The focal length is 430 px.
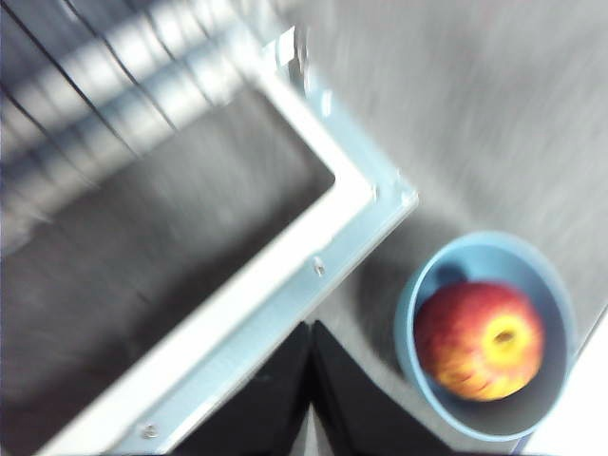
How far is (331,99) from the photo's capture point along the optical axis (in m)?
0.271

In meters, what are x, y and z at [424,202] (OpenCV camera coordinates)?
(0.087, -0.020, 0.332)

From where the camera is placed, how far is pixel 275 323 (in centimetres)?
23.5

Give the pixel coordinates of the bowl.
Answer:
[418, 314]

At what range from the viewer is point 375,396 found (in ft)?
0.269

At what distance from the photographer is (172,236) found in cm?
27.1

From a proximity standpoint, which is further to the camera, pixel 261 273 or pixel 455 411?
pixel 455 411

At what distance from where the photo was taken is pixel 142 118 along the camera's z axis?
0.259m

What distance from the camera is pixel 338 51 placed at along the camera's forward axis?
0.332 m

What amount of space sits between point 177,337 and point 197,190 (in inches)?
3.95

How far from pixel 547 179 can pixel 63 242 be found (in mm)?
370

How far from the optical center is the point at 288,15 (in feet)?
1.062

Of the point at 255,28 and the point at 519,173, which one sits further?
the point at 519,173

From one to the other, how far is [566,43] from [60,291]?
0.469 meters

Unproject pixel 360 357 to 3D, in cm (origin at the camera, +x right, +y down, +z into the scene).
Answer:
(3.4, 8.8, 29.4)

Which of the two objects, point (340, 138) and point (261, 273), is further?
point (340, 138)

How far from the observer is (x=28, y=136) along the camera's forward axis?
0.223 m

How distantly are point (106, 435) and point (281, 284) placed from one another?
0.111 meters
